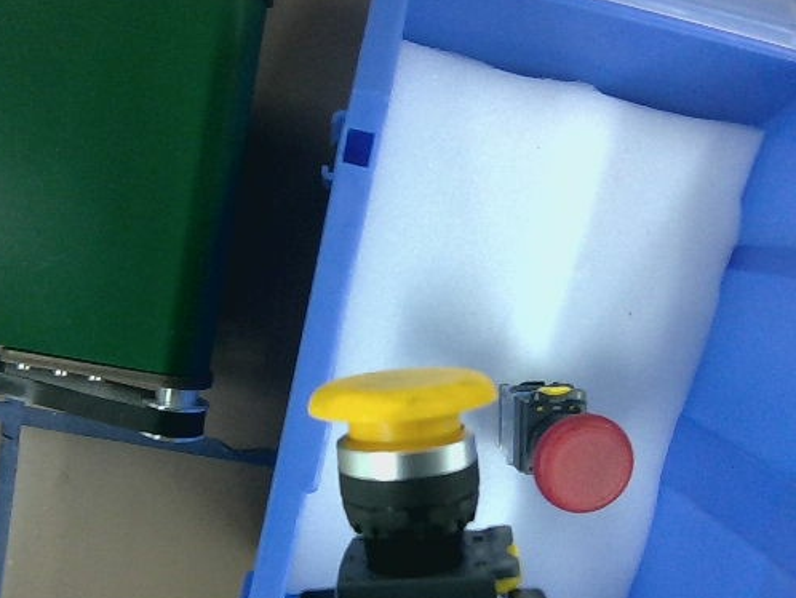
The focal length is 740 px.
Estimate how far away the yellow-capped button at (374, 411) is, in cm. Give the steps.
True size ≈ 3.6 cm
Opposite edges: (312, 415), (483, 404)
Apparent size = √((483 - 312)² + (415 - 404)²) = 171 px
Distance = focal length · true size / apparent size = 740 · 3.6 / 171 = 15.6 cm
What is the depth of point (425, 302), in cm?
34.2
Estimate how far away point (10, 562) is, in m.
0.387
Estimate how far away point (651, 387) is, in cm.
35.7
